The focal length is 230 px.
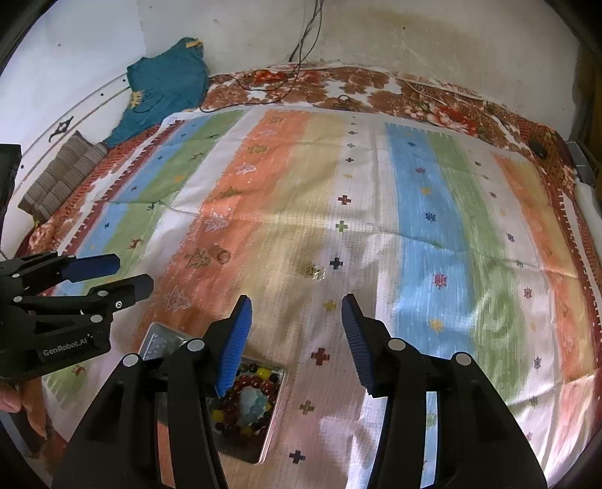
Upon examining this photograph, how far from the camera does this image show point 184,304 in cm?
26.3

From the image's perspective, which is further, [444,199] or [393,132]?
[393,132]

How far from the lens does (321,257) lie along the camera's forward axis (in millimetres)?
294

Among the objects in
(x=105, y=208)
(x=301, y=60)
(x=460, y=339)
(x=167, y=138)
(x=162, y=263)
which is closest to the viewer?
(x=460, y=339)

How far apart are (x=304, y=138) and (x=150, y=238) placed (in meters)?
0.368

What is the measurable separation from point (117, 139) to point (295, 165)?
740 mm

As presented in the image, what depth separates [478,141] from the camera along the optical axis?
0.484 meters

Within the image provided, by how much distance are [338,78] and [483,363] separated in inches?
34.89

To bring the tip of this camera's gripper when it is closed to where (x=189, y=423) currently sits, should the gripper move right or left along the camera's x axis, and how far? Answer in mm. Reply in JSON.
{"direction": "left", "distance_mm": 31}

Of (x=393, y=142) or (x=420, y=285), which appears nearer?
(x=420, y=285)

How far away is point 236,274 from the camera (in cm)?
29.0

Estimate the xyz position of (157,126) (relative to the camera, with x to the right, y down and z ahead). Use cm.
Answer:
(-50.9, -42.8, 62.9)

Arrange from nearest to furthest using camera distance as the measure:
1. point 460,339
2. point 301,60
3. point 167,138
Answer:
point 460,339
point 167,138
point 301,60

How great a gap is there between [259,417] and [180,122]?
81.6cm

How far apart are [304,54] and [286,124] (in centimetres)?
49.1

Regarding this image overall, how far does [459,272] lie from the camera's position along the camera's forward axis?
0.264 metres

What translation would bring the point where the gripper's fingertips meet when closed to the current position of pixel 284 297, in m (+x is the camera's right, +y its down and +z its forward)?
(-0.020, 0.024, 0.139)

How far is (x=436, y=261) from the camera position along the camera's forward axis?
10.82 inches

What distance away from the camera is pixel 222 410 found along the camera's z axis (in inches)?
7.21

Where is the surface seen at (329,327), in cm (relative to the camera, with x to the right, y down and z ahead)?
(3.1, 8.9, 24.1)

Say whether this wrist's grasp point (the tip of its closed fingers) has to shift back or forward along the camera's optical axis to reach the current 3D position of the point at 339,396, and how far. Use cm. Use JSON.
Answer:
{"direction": "forward", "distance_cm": 6.0}

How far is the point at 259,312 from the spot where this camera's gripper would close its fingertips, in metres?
0.144

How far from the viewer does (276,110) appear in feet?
1.851

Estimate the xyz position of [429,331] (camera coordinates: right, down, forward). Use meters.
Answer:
(0.150, 0.100, 0.227)

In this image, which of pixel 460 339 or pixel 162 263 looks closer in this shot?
pixel 460 339

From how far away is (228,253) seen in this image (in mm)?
310

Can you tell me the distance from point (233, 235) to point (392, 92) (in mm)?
692
